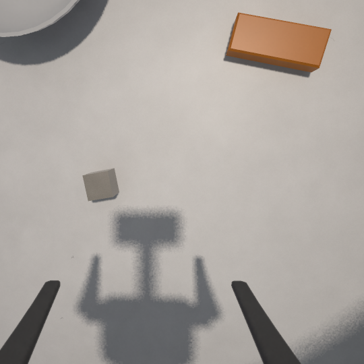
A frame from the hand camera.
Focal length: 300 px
In tool terms, how much left/right and up/down until the tool tip points at the block at pixel column 100, row 184 (mm)?
=> 38 millimetres left, then 9 millimetres up
how far ahead of the gripper tips is the block at pixel column 100, row 184 along its axis
[mm]
=> Roughly 120 millimetres
